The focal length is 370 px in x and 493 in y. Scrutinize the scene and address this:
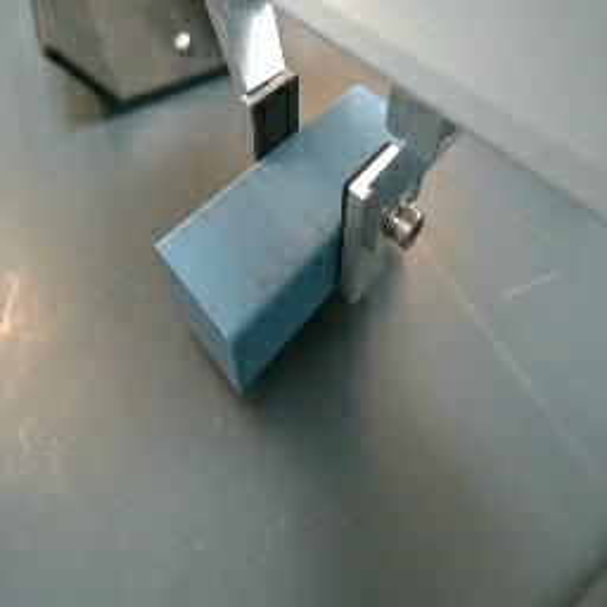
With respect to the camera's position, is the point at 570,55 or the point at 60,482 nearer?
the point at 570,55

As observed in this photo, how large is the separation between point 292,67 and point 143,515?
8.36 inches

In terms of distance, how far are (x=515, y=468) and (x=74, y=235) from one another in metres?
0.20

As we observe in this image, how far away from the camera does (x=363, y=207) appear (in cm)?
11.6

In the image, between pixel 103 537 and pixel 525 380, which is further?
pixel 525 380

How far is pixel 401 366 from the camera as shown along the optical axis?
141 mm

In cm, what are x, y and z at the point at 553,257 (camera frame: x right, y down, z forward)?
(11.6, -1.6, 16.6)

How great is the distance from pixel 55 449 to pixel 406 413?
12.3 cm

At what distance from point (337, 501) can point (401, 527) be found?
21 mm

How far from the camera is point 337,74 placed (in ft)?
0.77

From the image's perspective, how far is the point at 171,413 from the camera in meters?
0.13

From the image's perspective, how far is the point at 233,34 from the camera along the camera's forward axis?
0.13m

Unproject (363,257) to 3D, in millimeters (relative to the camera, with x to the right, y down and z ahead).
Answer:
(24, -12, 133)

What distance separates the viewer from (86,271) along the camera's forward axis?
0.16 meters

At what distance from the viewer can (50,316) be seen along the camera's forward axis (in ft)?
0.50

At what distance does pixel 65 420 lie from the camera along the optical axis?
0.13 metres

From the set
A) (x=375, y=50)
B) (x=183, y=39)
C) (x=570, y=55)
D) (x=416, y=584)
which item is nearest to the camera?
(x=570, y=55)

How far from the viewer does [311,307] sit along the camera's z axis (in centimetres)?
14.1

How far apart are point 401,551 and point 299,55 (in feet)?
0.75

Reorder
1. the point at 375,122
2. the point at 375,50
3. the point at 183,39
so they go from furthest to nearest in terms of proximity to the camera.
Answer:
the point at 183,39, the point at 375,122, the point at 375,50

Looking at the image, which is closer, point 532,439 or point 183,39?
point 532,439

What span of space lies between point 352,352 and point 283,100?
79mm

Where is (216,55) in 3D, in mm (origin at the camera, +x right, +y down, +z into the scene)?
(-50, -118, 233)
